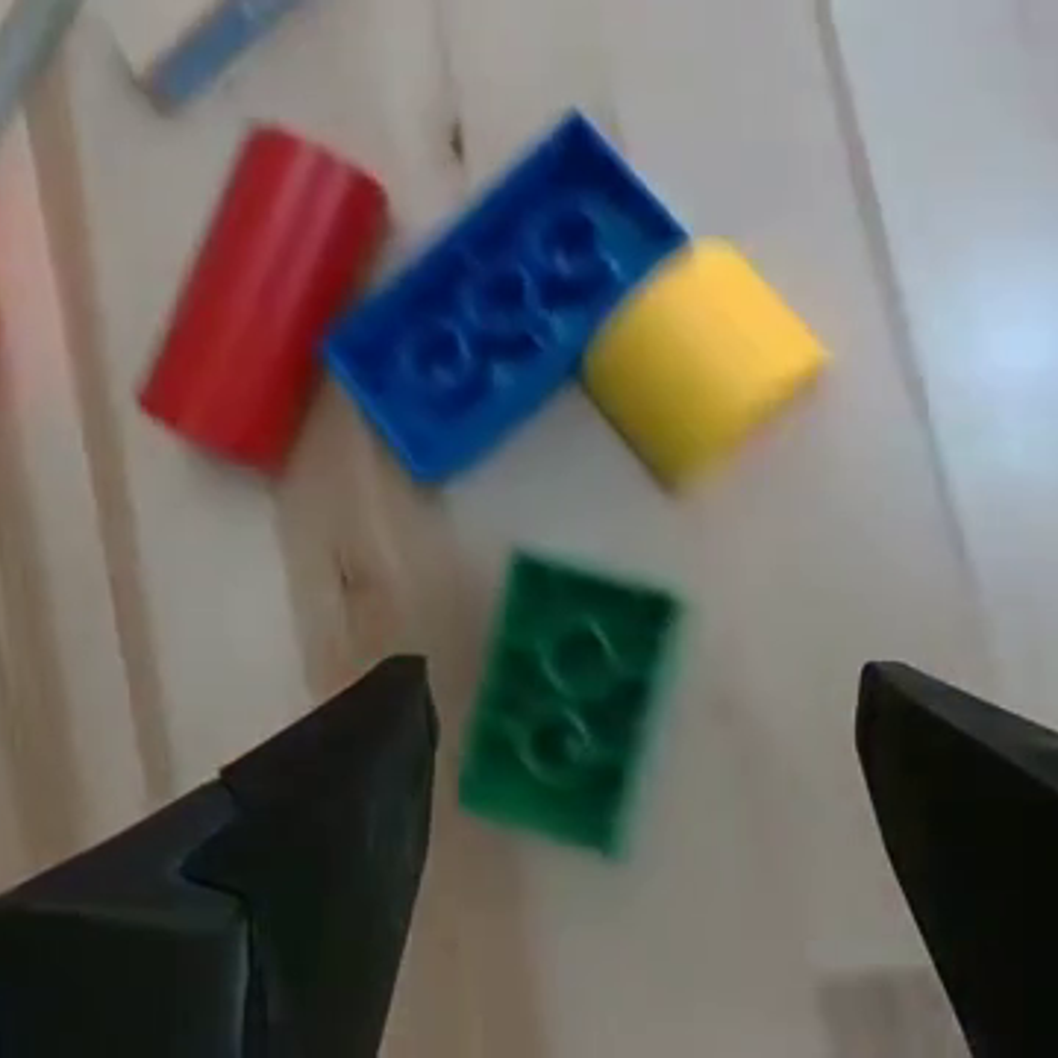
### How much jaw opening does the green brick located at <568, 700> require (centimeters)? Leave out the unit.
3.0

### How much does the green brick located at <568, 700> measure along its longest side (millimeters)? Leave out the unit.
47

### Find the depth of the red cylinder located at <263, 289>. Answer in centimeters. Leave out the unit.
17.5

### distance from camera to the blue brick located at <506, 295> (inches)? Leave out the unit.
6.7

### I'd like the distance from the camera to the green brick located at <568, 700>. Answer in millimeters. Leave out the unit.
167

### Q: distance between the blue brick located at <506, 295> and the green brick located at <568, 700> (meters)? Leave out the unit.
0.073

